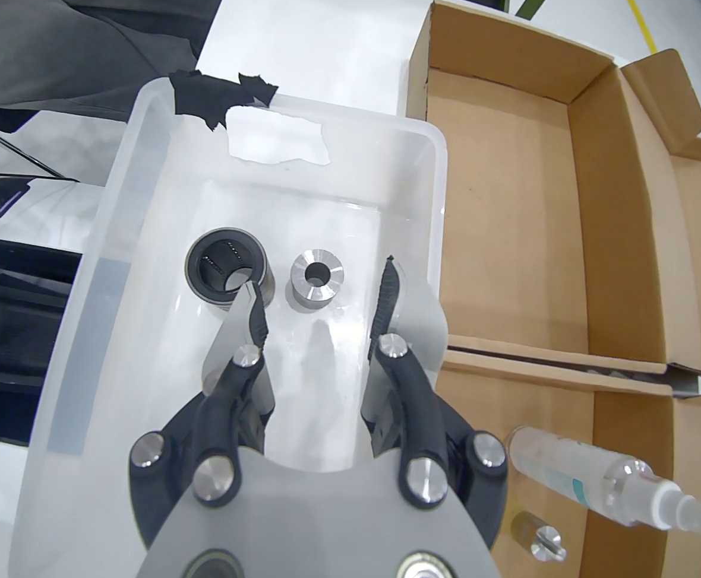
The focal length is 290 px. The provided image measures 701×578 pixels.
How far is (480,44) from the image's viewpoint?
28.5cm

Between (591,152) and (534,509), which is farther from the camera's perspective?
(591,152)

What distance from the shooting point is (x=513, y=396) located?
25.7cm

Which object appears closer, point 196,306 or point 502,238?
point 196,306

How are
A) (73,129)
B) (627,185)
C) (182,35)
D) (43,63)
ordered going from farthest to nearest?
(73,129)
(182,35)
(43,63)
(627,185)

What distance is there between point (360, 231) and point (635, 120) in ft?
0.984

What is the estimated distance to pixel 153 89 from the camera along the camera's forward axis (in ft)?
0.526

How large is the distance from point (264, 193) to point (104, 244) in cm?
14.4

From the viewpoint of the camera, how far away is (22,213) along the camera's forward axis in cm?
41.8

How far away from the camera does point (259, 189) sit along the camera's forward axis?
10.22 inches

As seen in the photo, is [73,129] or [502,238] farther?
[73,129]

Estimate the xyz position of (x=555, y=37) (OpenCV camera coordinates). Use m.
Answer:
(0.209, -0.255, 0.267)

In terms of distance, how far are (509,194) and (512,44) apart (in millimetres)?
157

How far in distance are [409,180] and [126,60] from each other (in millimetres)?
410

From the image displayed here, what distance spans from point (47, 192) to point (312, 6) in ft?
1.746

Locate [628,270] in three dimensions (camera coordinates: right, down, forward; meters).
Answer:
(0.253, -0.017, 0.253)

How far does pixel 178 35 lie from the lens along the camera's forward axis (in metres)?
0.361

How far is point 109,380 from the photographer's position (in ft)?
0.679

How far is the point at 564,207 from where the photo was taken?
12.07 inches

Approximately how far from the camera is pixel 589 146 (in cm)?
30.5

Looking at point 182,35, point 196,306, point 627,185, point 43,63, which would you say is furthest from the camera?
point 182,35

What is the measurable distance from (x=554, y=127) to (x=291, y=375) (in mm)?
403

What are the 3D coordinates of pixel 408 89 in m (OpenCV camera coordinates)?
(0.064, -0.222, 0.308)
